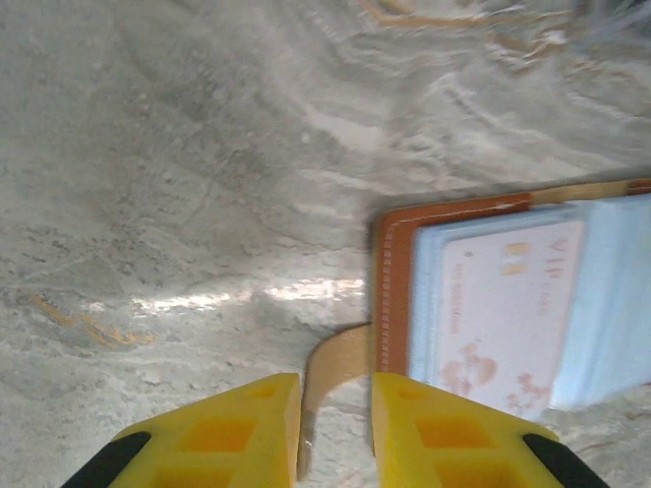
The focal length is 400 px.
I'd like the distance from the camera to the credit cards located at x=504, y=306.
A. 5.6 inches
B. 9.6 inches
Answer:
A. 5.6 inches
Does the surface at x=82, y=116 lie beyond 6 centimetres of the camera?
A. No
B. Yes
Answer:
B. Yes
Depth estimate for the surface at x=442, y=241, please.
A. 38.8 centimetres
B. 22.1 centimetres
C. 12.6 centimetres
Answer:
C. 12.6 centimetres
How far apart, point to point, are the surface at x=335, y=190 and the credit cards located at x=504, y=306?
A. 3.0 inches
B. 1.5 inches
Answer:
A. 3.0 inches
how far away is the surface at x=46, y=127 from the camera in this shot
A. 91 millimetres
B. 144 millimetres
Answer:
A. 91 millimetres
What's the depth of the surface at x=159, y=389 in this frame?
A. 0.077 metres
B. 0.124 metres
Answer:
B. 0.124 metres
